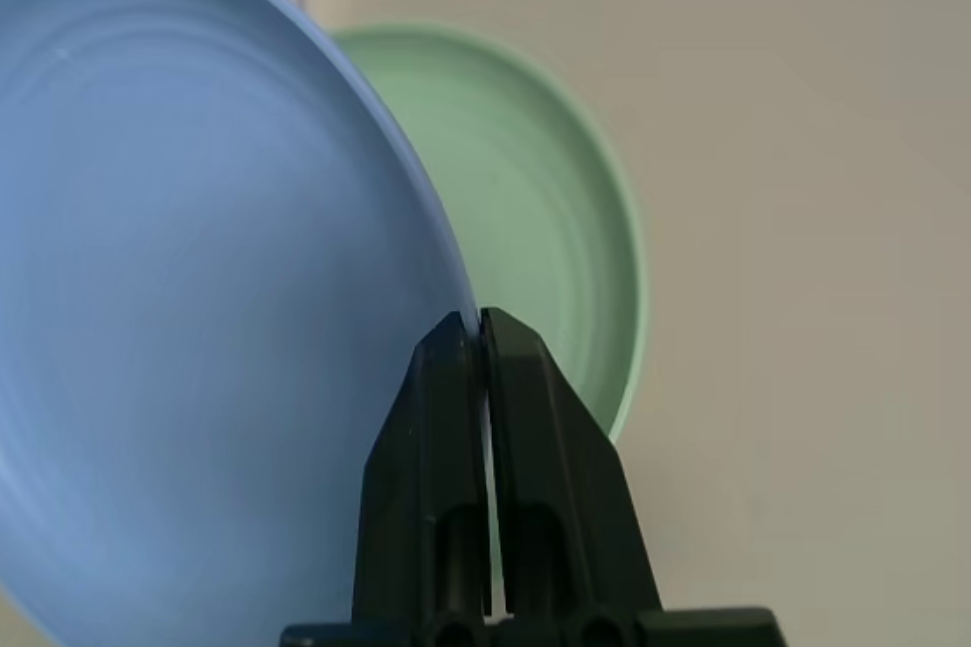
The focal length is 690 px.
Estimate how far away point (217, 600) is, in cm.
17.5
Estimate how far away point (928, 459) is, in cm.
18.2
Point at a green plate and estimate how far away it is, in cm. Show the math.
Pixel: (550, 215)
Opposite edges: (433, 26), (633, 393)
Span in the image = sqrt((633 - 433)^2 + (393 - 26)^2) = 418 px
Actual span: about 13.0 cm
Distance = focal length * actual span / span in the image = 690 * 13.0 / 418 = 21.5 cm
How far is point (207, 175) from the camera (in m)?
0.158
